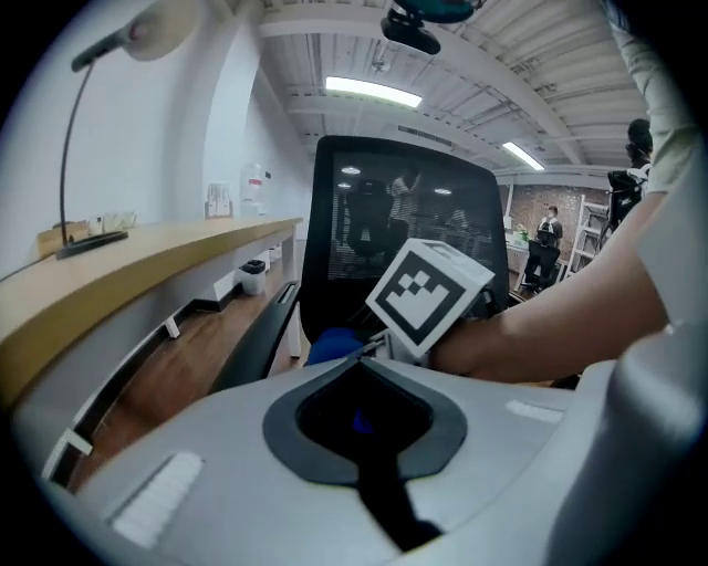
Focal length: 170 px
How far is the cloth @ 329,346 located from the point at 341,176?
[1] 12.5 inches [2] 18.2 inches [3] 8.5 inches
1
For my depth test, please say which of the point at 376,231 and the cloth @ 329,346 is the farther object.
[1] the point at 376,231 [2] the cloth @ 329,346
1
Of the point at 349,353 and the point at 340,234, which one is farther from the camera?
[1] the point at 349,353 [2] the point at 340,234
2
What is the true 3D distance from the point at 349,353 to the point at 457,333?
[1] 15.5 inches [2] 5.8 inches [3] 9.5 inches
2
